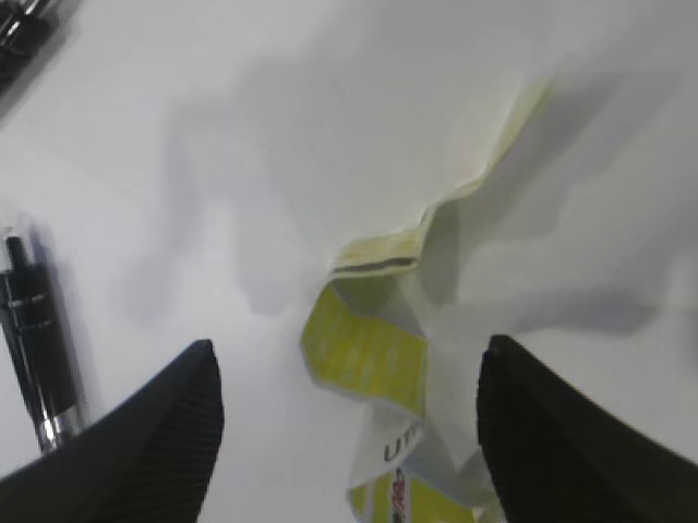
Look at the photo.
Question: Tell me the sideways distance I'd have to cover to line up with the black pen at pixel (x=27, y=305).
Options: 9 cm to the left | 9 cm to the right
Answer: 9 cm to the left

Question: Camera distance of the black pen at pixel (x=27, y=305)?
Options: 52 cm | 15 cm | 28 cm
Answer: 15 cm

